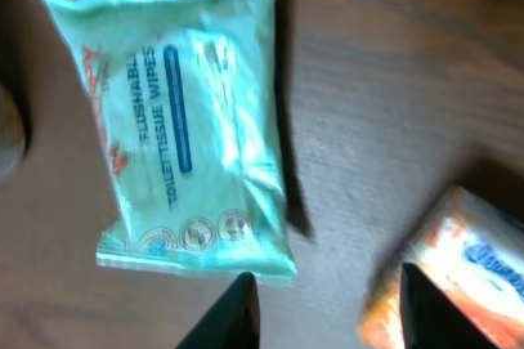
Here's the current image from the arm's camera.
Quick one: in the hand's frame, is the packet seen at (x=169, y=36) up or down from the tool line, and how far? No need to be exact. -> 5 cm up
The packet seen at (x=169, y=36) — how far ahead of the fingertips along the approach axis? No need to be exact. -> roughly 7 cm
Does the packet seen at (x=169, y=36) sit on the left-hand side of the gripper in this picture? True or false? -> true
